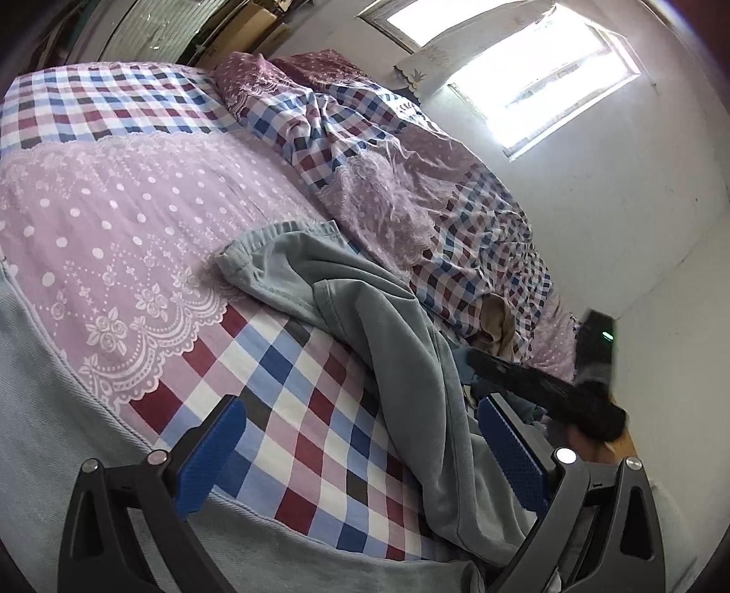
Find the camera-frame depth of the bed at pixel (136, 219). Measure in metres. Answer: Approx. 0.156 meters
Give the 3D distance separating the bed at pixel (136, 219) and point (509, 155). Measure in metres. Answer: Approx. 1.292 meters
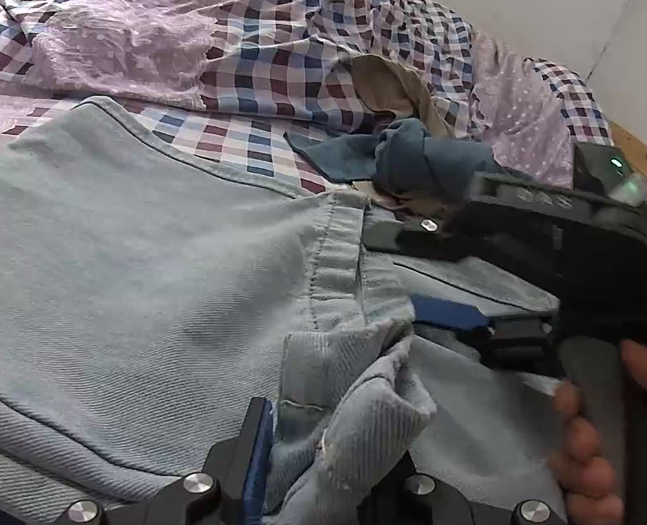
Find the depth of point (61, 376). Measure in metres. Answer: Approx. 0.096 meters
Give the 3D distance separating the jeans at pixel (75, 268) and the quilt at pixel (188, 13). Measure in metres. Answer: Approx. 0.499 meters
